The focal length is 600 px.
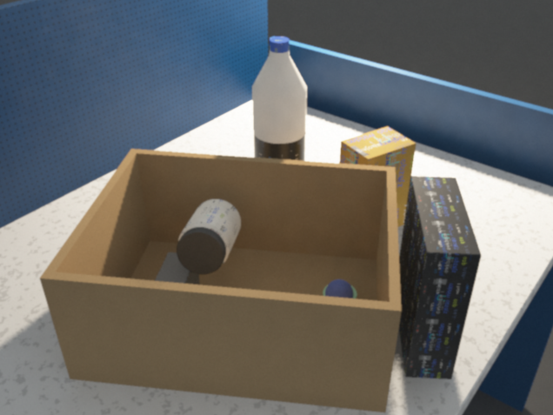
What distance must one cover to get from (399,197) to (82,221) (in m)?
0.509

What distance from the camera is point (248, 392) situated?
73.9cm

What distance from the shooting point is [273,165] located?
0.887 metres

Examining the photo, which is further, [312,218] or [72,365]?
[312,218]

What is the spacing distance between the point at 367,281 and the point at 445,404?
0.234m

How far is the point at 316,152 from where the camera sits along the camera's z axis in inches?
49.41

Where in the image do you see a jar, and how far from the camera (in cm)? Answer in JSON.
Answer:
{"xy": [209, 237], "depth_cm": 79.2}

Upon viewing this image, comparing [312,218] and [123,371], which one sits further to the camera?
[312,218]

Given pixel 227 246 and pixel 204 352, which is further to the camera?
pixel 227 246

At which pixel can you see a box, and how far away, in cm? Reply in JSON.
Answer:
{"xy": [435, 276], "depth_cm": 67.0}

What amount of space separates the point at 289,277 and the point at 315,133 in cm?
49.0

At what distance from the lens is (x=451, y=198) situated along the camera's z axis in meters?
0.738

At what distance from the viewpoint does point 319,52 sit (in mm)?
1395

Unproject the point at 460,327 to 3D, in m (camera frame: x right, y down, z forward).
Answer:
(0.221, 0.144, 0.711)

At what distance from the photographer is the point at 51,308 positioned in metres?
0.702

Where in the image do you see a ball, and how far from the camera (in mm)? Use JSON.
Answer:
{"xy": [339, 289], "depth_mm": 820}

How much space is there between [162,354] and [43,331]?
0.732ft

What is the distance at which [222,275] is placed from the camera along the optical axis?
0.931 meters

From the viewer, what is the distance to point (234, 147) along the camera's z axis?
127.5cm

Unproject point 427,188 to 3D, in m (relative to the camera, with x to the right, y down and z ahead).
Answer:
(0.193, -0.025, 0.758)
